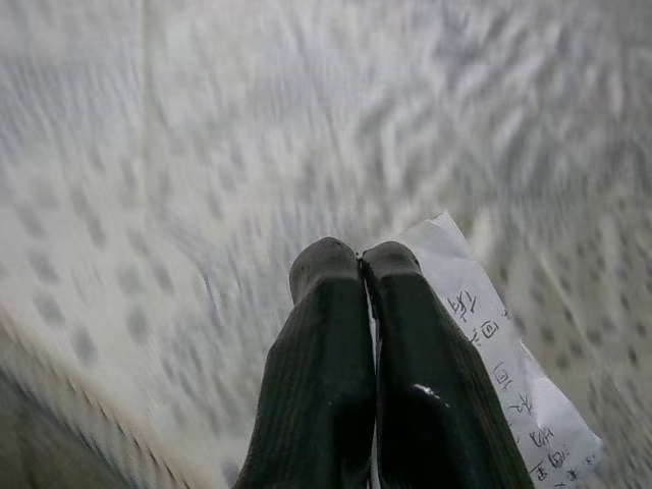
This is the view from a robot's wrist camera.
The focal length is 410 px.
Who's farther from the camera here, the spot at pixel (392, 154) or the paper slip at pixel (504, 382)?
spot at pixel (392, 154)
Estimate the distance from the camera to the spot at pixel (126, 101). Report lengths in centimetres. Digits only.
20.9
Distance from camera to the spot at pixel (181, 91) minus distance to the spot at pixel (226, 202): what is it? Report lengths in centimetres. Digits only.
3.7
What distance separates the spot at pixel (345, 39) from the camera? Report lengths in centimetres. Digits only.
31.2
